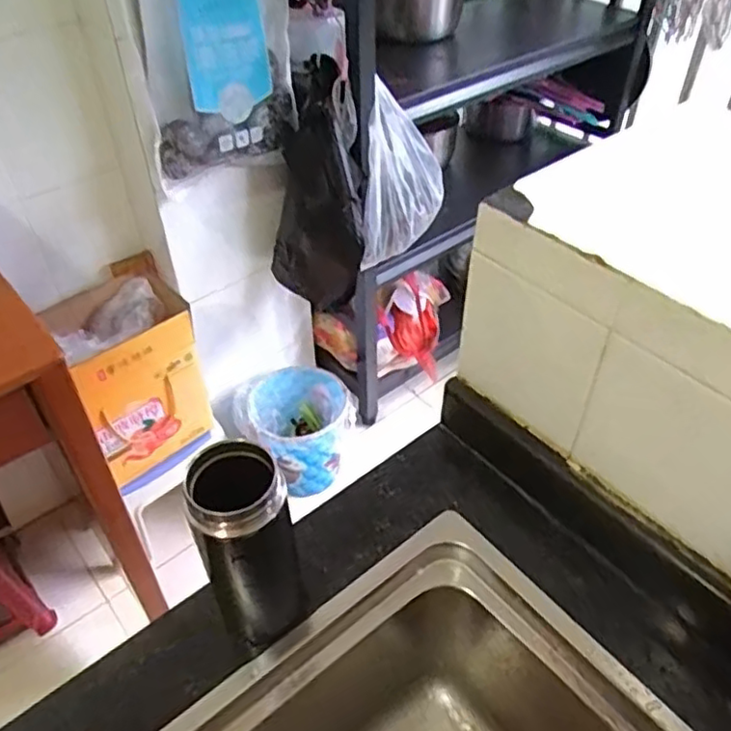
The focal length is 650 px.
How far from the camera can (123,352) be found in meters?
1.116

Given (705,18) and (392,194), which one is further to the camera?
(705,18)

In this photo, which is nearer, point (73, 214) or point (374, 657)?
point (374, 657)

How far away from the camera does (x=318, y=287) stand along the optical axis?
129.4 cm

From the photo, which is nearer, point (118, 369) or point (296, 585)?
point (296, 585)

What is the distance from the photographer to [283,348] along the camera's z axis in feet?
5.025

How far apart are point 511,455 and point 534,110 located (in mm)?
1382

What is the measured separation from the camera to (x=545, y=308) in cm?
54.5

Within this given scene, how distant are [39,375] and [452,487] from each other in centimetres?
47.9

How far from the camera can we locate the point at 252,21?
108.7cm

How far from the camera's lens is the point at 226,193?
47.28 inches

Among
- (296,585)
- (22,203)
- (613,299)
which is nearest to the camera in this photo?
(613,299)

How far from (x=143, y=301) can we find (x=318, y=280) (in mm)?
333

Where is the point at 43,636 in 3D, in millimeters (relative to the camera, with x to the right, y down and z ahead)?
(-641, 539, 1297)

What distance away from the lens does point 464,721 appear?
0.664 m

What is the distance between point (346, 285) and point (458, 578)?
0.762 metres

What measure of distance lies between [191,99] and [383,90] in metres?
0.331

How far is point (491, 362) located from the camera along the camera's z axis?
613 millimetres

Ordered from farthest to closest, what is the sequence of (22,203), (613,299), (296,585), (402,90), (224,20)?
(402,90), (22,203), (224,20), (296,585), (613,299)

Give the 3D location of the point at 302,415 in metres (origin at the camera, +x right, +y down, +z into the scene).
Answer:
(-0.152, 0.120, 1.570)

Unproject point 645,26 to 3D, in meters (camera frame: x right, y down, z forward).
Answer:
(0.705, -0.853, 1.639)

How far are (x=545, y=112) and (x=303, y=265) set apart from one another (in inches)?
40.34

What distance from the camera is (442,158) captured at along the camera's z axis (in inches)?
66.12
